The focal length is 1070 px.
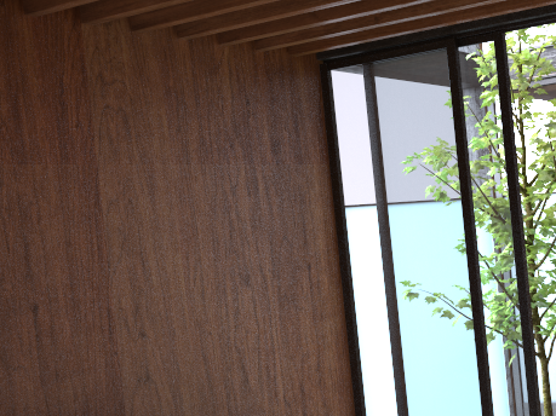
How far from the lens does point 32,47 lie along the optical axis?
3990 mm

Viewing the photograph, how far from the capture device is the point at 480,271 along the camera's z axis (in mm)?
5164

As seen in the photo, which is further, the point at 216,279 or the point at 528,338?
the point at 528,338

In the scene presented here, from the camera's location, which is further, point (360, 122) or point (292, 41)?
point (360, 122)

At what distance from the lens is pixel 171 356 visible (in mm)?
4417

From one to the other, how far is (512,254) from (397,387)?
0.92m

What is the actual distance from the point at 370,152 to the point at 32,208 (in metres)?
2.06

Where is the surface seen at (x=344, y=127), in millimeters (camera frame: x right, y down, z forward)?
(343, -410, 5521)

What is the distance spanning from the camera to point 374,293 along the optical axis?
5.45 m

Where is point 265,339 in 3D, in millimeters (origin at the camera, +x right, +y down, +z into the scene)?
(-55, 608, 4959)

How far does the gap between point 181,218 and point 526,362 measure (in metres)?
1.79

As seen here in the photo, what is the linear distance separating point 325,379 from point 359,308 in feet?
1.39

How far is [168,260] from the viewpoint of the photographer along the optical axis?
14.7 feet

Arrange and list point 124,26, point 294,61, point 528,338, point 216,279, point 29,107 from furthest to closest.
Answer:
1. point 294,61
2. point 528,338
3. point 216,279
4. point 124,26
5. point 29,107

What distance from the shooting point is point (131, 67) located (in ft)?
14.5

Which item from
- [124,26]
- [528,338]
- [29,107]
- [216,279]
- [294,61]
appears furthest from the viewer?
[294,61]

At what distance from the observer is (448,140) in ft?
17.0

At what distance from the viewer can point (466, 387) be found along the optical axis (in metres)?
5.17

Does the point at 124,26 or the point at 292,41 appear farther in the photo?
the point at 292,41

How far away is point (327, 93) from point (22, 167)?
2.07m

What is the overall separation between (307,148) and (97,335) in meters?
1.74

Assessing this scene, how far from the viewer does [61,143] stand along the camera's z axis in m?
4.05

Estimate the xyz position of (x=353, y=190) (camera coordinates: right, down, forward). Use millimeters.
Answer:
(386, -89, 5506)
